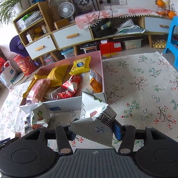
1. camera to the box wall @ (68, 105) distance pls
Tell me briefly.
Roughly 22.5 cm from the viewpoint.
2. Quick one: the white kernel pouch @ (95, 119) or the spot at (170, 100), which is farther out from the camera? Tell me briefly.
The spot at (170, 100) sits farther back.
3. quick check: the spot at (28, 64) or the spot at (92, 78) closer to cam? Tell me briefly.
I'd say the spot at (92, 78).
